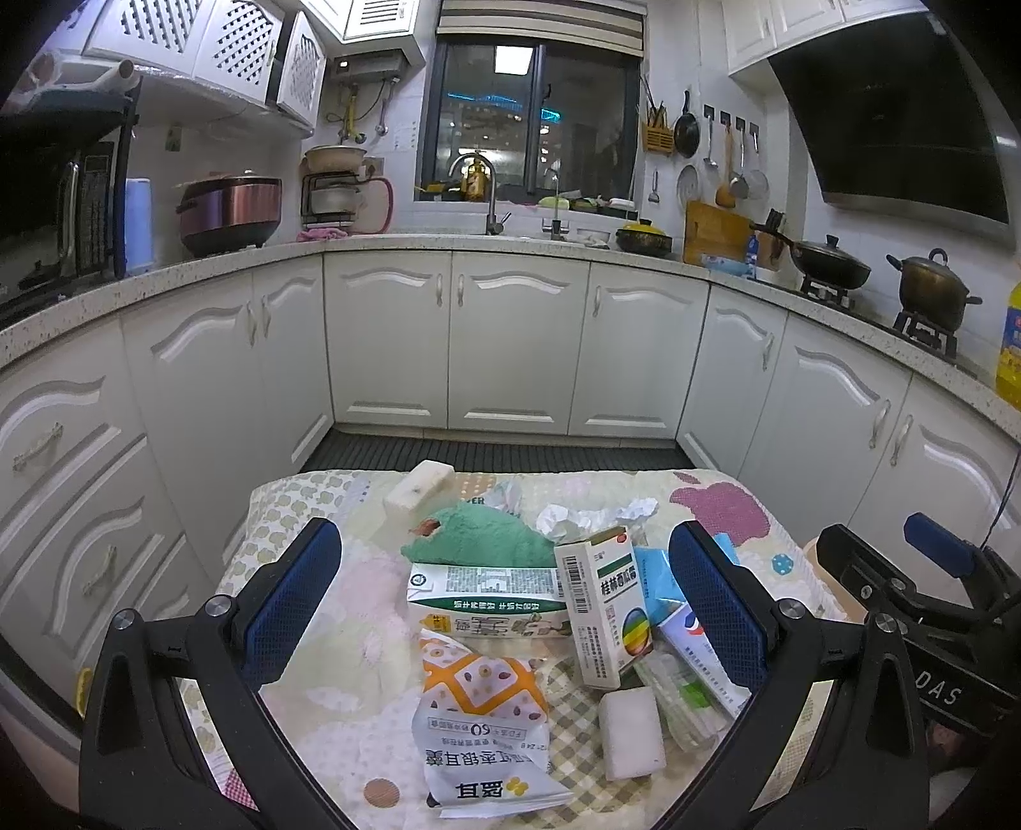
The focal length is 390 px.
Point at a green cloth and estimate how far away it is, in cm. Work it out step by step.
Pixel: (476, 534)
Opposite edges: (478, 566), (481, 504)
Size in pixels = √((481 - 478)² + (566 - 504)²) = 62 px
True size ≈ 4.5 cm
Depth = focal length · true size / size in pixels = 390 · 4.5 / 62 = 28.3 cm
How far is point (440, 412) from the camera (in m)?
1.47
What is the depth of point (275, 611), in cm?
6.7
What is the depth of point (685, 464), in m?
1.44
